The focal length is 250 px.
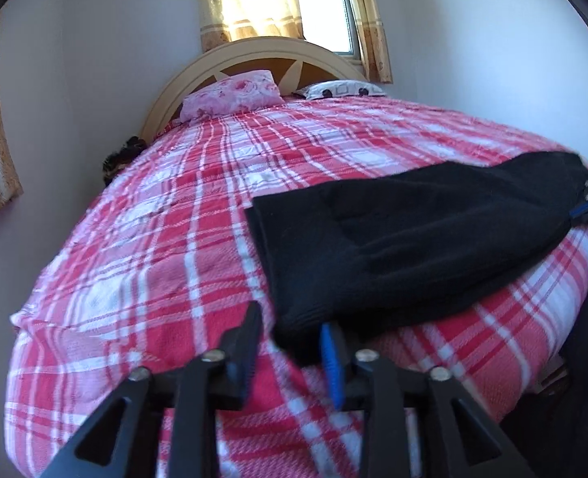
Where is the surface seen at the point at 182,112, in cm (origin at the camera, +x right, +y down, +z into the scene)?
(-61.0, -70.5, 114.6)

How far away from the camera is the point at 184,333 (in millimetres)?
125

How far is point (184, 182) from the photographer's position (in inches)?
13.03

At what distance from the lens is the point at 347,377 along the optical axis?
7.0 cm

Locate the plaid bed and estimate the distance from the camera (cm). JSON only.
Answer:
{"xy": [164, 253], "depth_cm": 18.6}

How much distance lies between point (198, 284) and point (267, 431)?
104 mm

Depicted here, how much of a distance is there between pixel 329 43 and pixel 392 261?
7.376 feet

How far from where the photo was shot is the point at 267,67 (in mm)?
1485

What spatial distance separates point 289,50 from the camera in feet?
4.742

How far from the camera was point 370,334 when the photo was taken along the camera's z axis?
0.381 feet

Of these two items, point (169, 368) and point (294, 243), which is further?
point (294, 243)

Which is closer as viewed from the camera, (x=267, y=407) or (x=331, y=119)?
(x=267, y=407)

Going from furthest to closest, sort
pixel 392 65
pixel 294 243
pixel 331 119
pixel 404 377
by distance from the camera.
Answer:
pixel 392 65, pixel 331 119, pixel 294 243, pixel 404 377

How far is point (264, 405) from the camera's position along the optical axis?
9.0 cm

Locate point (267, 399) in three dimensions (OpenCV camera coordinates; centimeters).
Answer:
(-1.1, 7.0, 9.2)

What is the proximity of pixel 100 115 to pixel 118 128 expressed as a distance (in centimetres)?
20.4

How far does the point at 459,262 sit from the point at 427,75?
2.588 metres

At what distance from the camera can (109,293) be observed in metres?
0.151
